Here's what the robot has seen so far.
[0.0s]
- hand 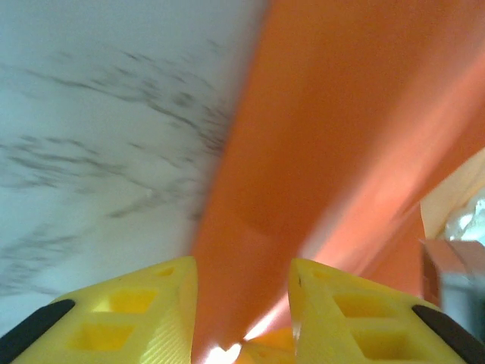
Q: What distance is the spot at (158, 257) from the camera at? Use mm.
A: 109 mm
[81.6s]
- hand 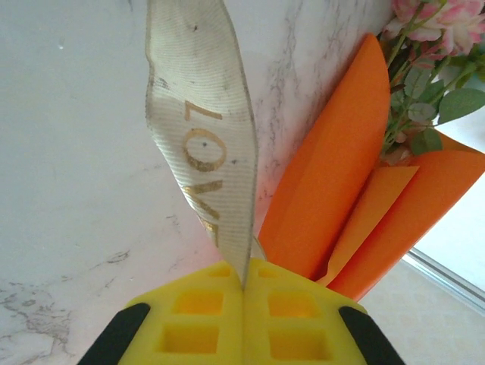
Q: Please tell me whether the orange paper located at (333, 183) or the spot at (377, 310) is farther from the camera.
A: the spot at (377, 310)
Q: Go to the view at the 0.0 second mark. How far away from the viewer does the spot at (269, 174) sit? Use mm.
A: 107 mm
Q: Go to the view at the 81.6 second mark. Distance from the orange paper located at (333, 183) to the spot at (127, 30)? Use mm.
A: 183 mm
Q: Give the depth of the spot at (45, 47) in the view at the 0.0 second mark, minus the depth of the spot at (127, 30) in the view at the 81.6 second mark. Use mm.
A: -45 mm
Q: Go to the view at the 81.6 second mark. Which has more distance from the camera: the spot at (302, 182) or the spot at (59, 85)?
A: the spot at (302, 182)
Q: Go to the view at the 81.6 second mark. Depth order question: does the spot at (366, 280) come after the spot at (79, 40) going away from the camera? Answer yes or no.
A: yes
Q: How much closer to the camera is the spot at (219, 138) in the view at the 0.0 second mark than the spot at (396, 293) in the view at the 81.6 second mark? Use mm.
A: 651 mm
